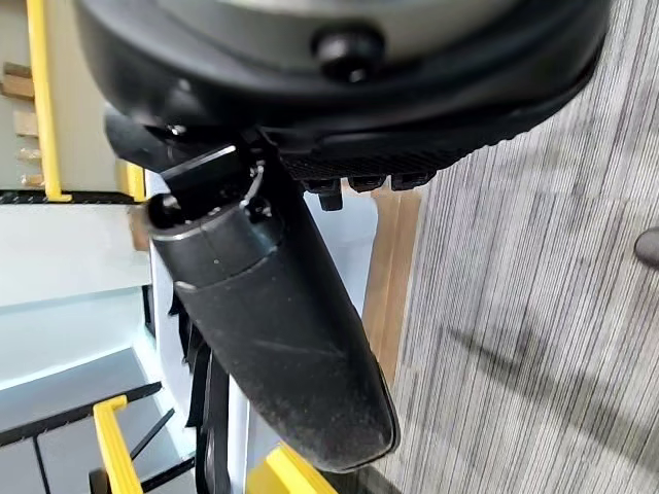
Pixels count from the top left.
Query: Does the camera see the spot at pixel <105, 439> from a shorter distance than the spot at pixel <464, 462>? (yes/no)
Result: no
Query: Does the camera see the spot at pixel <653, 129> from a shorter distance than the spot at pixel <505, 267>? (yes/no)
Result: yes
Query: Does the camera see the spot at pixel <475, 448> from a shorter distance than the spot at pixel <275, 418>? (yes/no)
Result: no
Query: Tell me how far into the scene the spot at pixel <350, 40> sits, measured from the camera. (Unit: inches) Roughly is fine. Just the number.
Result: 2
